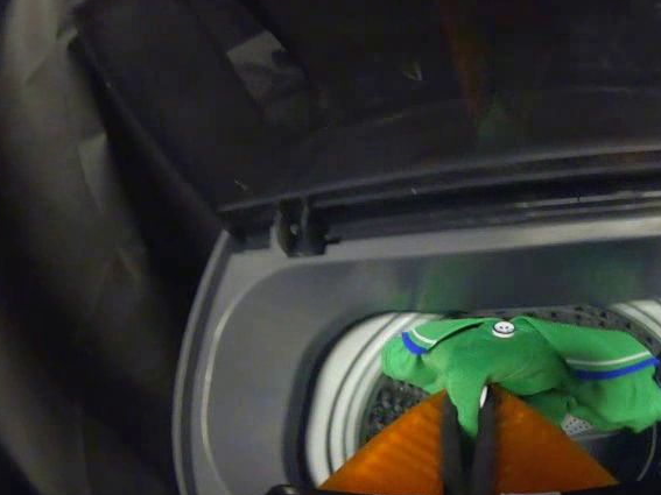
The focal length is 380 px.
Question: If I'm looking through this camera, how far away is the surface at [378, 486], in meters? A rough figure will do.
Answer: 0.08 meters

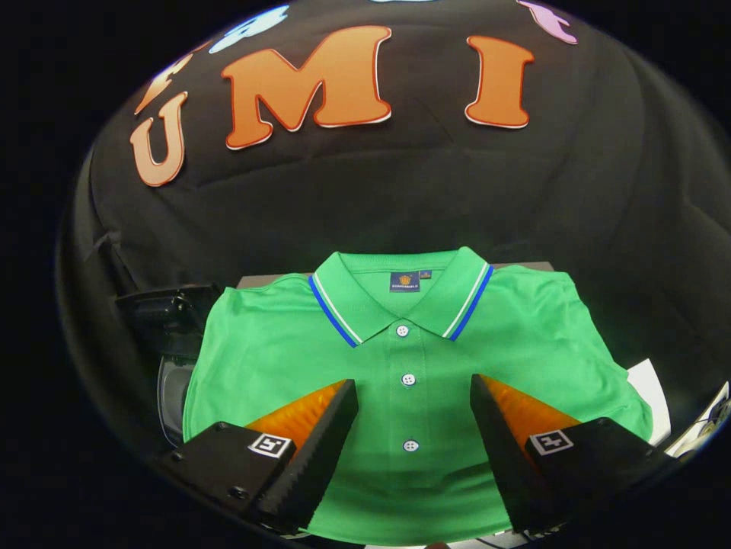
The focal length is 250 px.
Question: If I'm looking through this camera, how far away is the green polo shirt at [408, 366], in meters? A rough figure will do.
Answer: 0.15 meters

